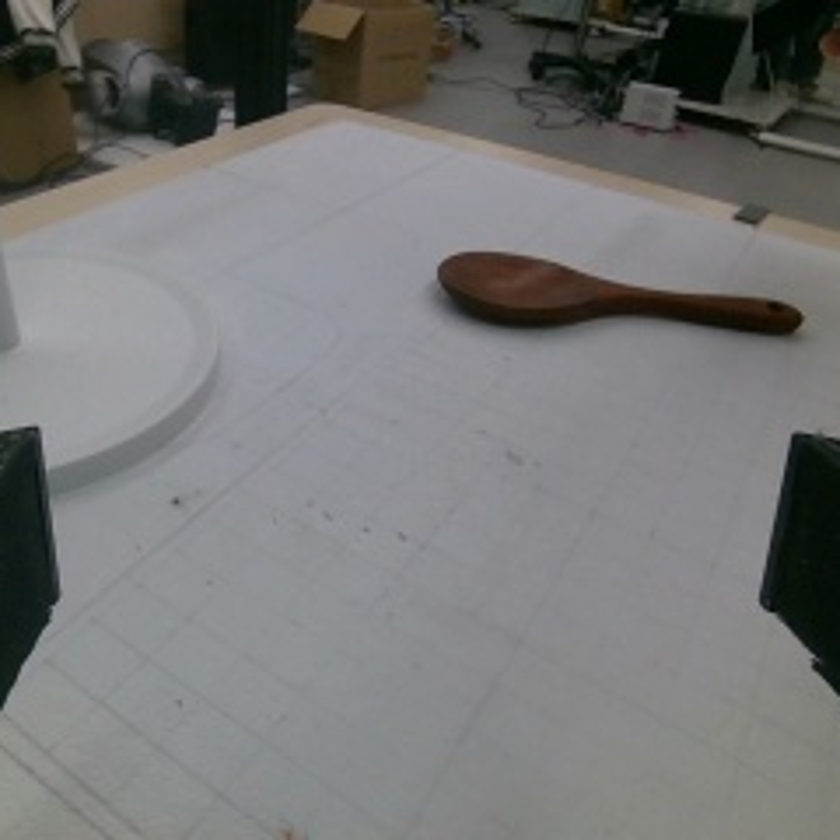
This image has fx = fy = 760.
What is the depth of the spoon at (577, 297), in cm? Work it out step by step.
True span ≈ 21.0 cm
Endpoints: (437, 280), (795, 325)
Span in pixels = √((795 - 437)² + (325 - 280)²) = 361 px
Distance = focal length · true span / span in pixels = 760 · 21.0 / 361 = 44.2 cm
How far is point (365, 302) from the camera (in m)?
0.44
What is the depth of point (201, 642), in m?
0.25
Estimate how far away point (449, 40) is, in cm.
353.7
